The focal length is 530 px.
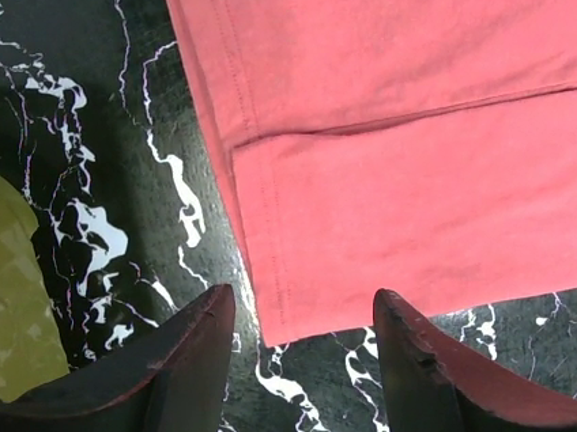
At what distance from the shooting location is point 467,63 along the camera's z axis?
10.05 inches

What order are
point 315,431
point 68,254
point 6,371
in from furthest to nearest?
point 315,431 → point 68,254 → point 6,371

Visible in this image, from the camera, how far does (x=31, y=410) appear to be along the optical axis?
0.202 feet

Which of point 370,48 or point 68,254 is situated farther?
point 68,254

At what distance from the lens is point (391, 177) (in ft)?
0.899

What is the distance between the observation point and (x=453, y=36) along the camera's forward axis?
25.2cm

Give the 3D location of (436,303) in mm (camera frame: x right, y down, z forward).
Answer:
(84, 50, 296)

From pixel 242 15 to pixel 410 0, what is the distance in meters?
0.080

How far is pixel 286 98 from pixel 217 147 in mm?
44

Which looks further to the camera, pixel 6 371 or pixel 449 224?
pixel 449 224

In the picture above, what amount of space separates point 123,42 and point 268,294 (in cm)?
15.1

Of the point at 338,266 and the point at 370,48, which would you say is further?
the point at 338,266

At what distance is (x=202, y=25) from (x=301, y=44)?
0.160ft

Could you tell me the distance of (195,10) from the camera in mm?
257

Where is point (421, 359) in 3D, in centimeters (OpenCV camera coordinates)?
(2.3, 2.5, 9.2)

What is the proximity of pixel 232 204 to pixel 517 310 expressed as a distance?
0.173 metres

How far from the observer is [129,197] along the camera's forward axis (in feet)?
0.958

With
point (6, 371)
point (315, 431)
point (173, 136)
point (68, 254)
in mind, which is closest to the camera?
point (6, 371)

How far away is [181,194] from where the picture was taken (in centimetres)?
28.9

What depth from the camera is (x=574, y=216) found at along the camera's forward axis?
274mm

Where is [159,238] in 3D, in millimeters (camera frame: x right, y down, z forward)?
(-71, 13, 298)

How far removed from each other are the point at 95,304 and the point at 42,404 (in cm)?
26.2

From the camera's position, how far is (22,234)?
0.893 feet
